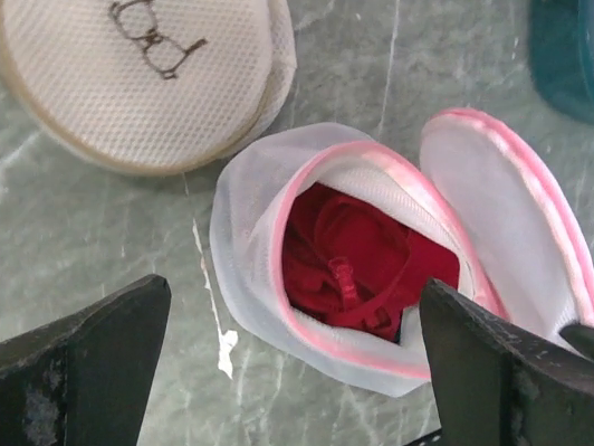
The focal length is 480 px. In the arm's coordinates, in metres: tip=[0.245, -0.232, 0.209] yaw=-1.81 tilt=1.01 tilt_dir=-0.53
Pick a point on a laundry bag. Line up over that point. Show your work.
Laundry bag: pixel (137, 46)
Spot straight below the gripper: (185, 269)
Gap right in the image ≈ -0.038 m
Gap up in the image ≈ 0.135 m
Image right, in the arm's axes = (cos(yaw), sin(yaw)) = (cos(-1.81), sin(-1.81)) = (-0.237, -0.972)
Image up, in the arm's axes = (-sin(yaw), cos(yaw)) = (0.972, -0.237)
Move = gap right × image right + gap up × image up = -0.038 × (-0.237, -0.972) + 0.135 × (0.972, -0.237) = (0.140, 0.005) m
New position = tip + move = (0.245, -0.232) + (0.140, 0.005) = (0.385, -0.227) m
Distance to move = √(0.140² + 0.005²) = 0.140 m
Already lined up (within 0.02 m)? 0.140 ≥ 0.02, so no
